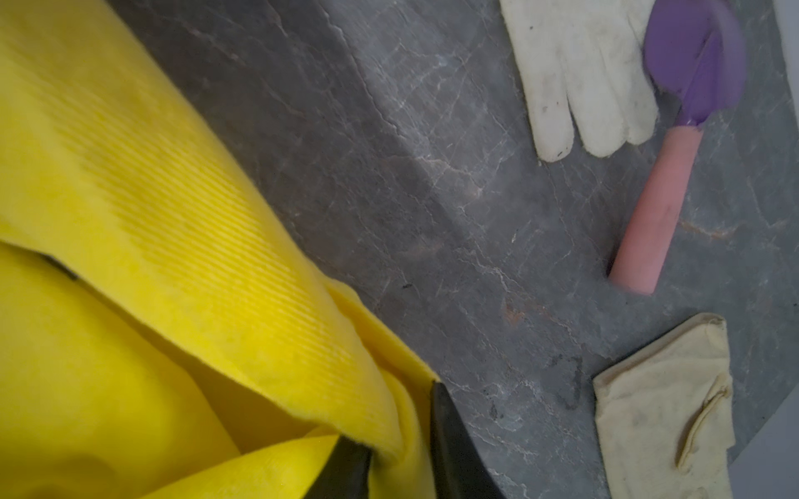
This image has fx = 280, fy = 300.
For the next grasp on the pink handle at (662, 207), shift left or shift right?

right

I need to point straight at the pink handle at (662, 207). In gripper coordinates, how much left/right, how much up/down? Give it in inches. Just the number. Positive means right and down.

(6.5, -1.1)

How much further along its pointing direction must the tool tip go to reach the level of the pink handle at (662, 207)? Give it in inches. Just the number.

4.3

